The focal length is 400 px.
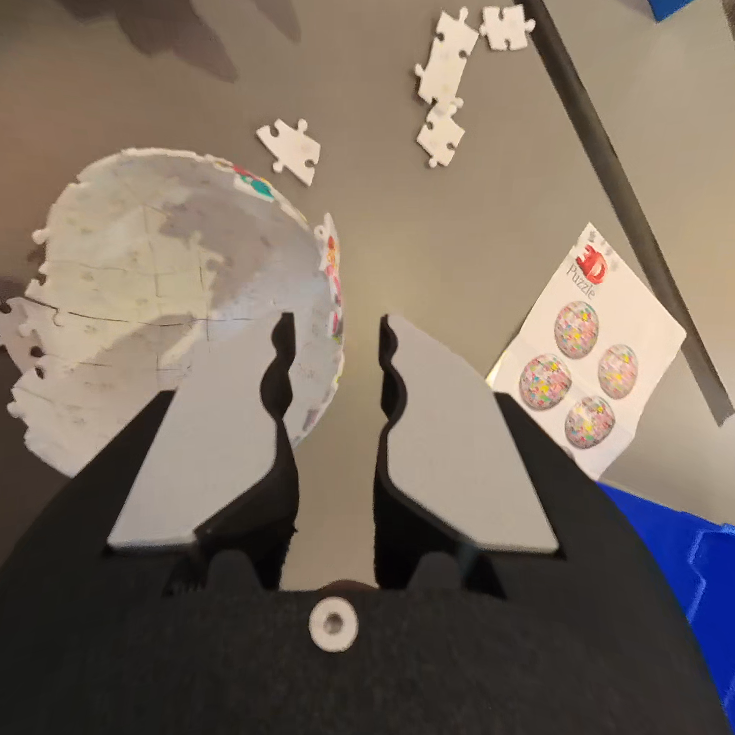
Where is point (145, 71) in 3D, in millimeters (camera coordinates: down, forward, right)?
(-156, 193, -118)

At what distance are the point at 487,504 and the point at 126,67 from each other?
26.0 cm

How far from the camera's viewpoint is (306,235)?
143mm

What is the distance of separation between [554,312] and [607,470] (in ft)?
0.494

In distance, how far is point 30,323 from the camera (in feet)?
0.493

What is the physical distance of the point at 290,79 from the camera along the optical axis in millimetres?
220

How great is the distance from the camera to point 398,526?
2.89 inches

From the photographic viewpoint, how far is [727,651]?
38.6 cm

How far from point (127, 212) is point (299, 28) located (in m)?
0.160

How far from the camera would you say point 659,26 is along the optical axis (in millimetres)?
309

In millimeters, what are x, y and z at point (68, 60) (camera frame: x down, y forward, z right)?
(-153, 180, -150)

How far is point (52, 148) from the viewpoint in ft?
0.601

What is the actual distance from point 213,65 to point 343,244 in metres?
0.120

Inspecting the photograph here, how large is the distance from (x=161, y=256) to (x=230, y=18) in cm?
14.5

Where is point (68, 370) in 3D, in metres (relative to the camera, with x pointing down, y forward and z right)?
(0.001, 0.160, -0.128)

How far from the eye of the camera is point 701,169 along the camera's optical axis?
1.137 ft

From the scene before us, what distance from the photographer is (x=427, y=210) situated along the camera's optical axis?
263 millimetres
